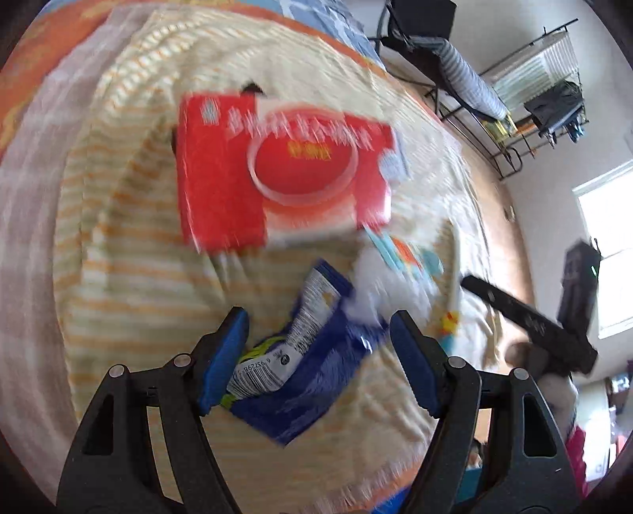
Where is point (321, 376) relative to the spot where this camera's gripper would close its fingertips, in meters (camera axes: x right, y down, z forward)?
(0.002, 0.025, -0.026)

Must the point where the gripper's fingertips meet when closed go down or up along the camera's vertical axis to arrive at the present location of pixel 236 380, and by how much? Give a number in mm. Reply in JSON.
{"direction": "down", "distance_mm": 26}

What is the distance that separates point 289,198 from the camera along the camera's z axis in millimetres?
120

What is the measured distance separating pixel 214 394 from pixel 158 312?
5.1 centimetres

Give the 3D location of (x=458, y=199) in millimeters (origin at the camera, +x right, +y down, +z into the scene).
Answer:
(212, -76, 320)

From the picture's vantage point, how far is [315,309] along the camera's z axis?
0.380 ft

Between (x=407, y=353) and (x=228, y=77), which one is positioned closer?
(x=407, y=353)

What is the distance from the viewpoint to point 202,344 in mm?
80

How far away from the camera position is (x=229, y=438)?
9.0 cm

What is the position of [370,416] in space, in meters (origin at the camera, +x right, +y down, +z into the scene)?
(0.036, 0.115, 0.137)

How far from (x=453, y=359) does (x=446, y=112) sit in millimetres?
2015

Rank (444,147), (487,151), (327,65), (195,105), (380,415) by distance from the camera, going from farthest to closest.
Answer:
(487,151) → (444,147) → (327,65) → (380,415) → (195,105)

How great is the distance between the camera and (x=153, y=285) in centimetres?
9.5

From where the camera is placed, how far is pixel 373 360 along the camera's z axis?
152mm

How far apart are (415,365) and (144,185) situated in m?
0.152

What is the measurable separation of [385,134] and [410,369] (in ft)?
0.513

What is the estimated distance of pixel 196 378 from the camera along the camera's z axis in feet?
0.210

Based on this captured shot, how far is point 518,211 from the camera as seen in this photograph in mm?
2033

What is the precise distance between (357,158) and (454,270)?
0.631 feet

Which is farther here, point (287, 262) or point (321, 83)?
point (321, 83)

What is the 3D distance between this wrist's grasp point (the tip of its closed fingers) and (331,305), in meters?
0.016

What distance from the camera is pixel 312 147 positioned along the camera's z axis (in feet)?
0.413

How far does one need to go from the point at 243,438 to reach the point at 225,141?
147mm

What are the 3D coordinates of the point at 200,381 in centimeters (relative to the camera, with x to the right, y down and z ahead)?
(-3.7, 4.2, 6.3)

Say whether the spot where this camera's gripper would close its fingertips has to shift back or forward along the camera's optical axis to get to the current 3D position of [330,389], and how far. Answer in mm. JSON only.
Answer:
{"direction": "back", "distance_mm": 26}

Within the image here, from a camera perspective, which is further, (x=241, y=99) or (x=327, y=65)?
(x=327, y=65)

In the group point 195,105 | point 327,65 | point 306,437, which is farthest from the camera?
point 327,65
